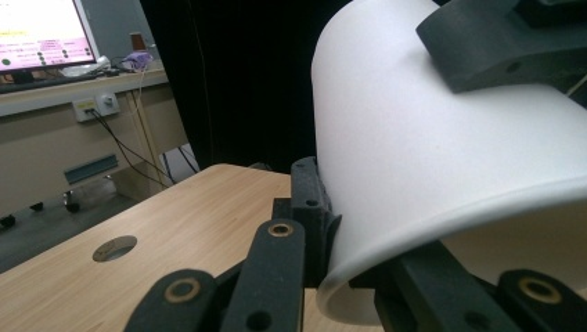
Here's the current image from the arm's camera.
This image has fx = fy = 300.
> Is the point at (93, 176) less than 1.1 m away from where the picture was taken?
No
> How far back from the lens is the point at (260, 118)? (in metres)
1.502 m
